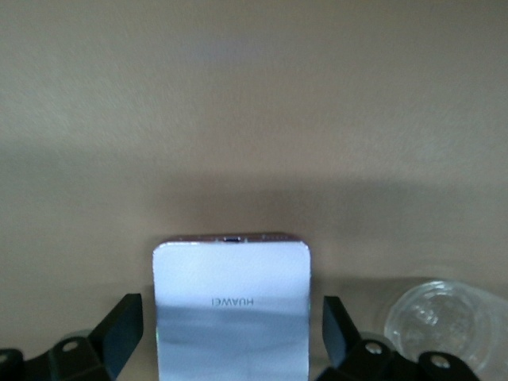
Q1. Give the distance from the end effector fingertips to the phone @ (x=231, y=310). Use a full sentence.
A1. The separation between the fingertips and the phone @ (x=231, y=310) measures 22 millimeters.

